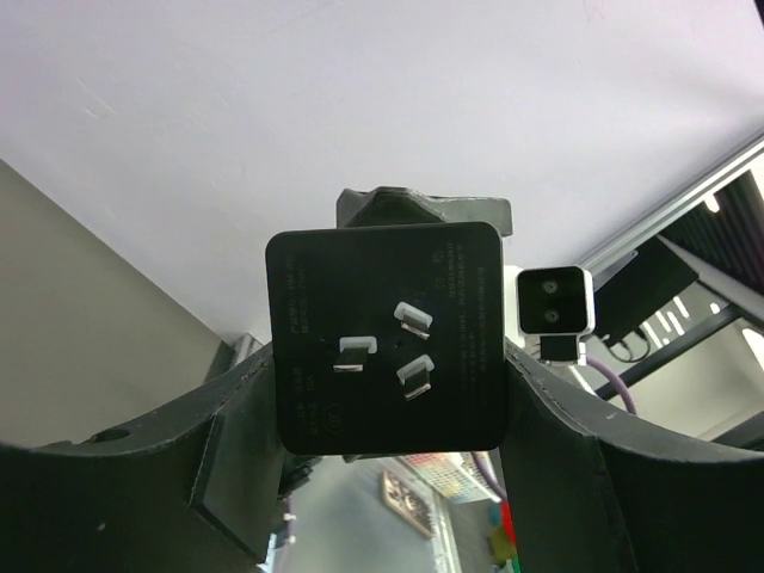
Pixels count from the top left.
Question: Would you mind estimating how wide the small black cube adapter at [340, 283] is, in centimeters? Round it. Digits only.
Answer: 6

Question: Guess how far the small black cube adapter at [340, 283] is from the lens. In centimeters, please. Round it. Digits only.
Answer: 12

